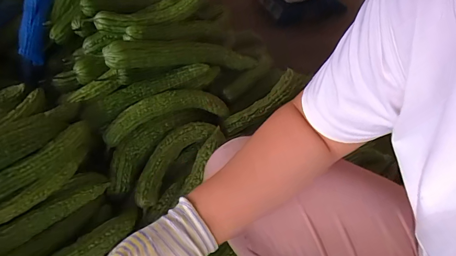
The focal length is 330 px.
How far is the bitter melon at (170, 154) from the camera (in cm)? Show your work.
Endpoints: (202, 122), (136, 203)
True size ≈ 19.9 cm
Size in pixels = √((202 − 136)² + (203 − 122)²) = 104 px
Depth = focal length × true size / size in pixels = 330 × 19.9 / 104 = 63.1 cm
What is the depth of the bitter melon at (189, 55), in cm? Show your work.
Endpoints: (104, 58), (254, 59)
True size ≈ 30.0 cm
Size in pixels = √((254 − 104)² + (59 − 58)²) = 150 px
Depth = focal length × true size / size in pixels = 330 × 30.0 / 150 = 66.0 cm
